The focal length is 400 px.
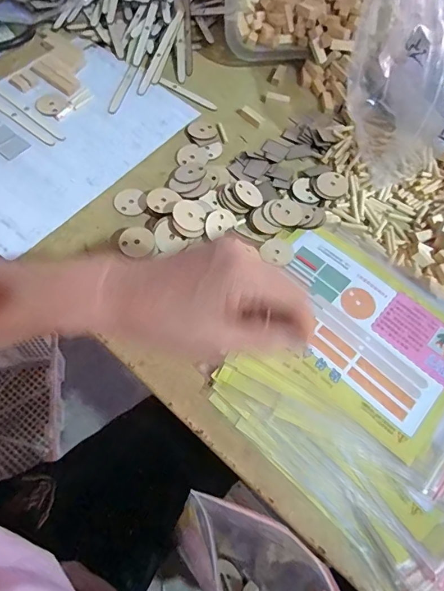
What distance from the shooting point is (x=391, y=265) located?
423 mm

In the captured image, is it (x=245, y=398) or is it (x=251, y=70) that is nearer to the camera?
(x=245, y=398)

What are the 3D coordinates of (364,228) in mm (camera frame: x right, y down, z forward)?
(157, -74, 445)

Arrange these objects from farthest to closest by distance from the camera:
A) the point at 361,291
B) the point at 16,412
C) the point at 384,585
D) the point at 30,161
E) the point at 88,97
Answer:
the point at 16,412
the point at 88,97
the point at 30,161
the point at 361,291
the point at 384,585

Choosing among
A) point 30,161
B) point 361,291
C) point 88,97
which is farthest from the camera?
point 88,97

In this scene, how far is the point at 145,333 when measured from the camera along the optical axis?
0.794ft

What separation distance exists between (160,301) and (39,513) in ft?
1.04

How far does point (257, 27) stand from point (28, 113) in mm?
307

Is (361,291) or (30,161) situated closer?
(361,291)

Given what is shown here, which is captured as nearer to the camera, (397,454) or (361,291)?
(397,454)

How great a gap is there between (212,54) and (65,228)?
1.081 ft

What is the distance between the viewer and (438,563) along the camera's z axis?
11.70 inches

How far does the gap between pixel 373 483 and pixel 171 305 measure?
23.4 centimetres

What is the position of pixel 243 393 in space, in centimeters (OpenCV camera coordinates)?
(1.9, 8.6, 35.5)

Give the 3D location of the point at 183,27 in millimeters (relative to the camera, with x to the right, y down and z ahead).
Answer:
(-51, -357, 535)

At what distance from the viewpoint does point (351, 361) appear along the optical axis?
36.8cm

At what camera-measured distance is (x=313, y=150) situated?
1.594 feet

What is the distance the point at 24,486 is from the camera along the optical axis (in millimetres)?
432

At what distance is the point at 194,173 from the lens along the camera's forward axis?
44.6cm

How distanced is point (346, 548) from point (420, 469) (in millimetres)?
86

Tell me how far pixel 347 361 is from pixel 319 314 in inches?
2.00

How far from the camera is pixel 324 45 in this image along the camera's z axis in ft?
1.68

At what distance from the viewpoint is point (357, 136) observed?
478 mm
